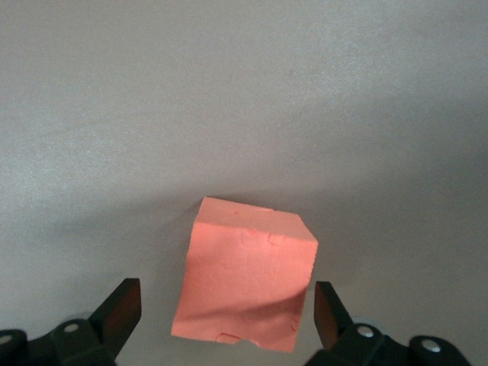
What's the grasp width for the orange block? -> About 2.3 inches
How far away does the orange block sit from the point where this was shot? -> About 5.4 inches
